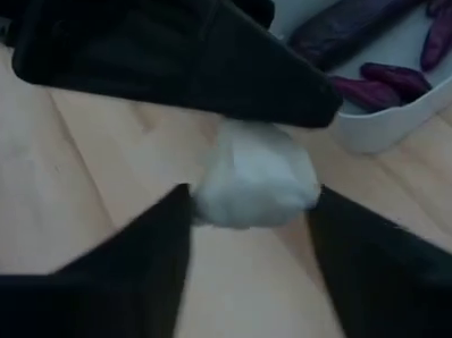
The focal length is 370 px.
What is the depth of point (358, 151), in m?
0.273
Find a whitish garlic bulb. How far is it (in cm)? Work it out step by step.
Position in the image: (258, 189)
Edges: (205, 170), (320, 184)
Apparent size = sqrt((320 - 205)^2 + (184 - 170)^2) = 116 px
Real size: about 3.1 cm
Depth = focal length * real size / apparent size = 370 * 3.1 / 116 = 9.9 cm
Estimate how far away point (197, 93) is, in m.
0.095
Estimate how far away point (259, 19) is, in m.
0.189
